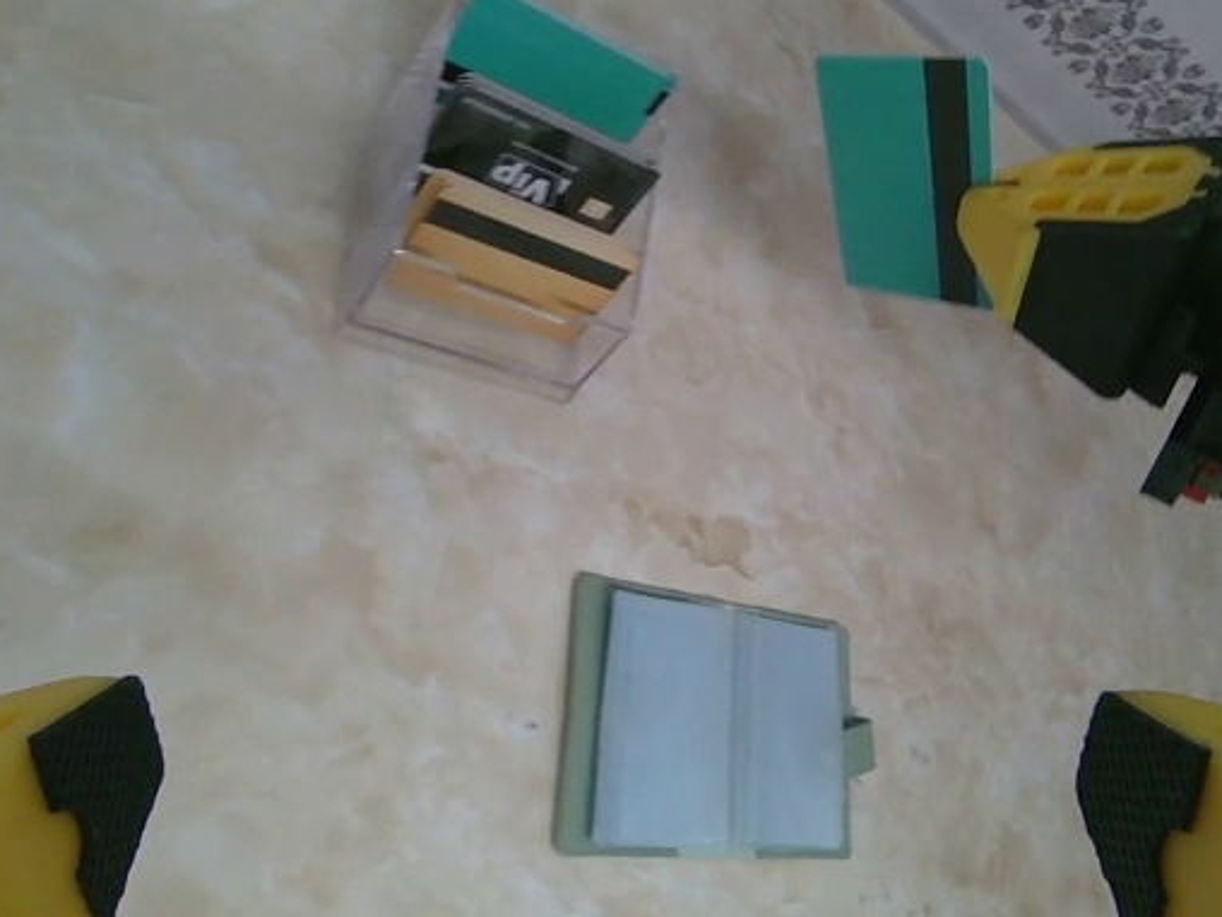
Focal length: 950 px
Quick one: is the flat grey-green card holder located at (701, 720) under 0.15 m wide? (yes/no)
yes
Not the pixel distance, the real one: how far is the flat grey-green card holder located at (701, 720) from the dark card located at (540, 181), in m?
0.231
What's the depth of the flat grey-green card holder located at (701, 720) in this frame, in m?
0.396
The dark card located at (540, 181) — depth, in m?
0.373
